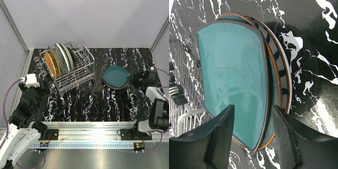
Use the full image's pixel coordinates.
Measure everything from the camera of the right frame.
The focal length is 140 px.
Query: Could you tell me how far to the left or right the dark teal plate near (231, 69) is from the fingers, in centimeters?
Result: Left: 3.2 cm
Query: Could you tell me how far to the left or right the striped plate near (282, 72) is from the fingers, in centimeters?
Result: Right: 3.3 cm
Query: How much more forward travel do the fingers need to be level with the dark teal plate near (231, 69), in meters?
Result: 0.074 m
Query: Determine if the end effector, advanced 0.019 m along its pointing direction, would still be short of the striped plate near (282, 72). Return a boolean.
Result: True
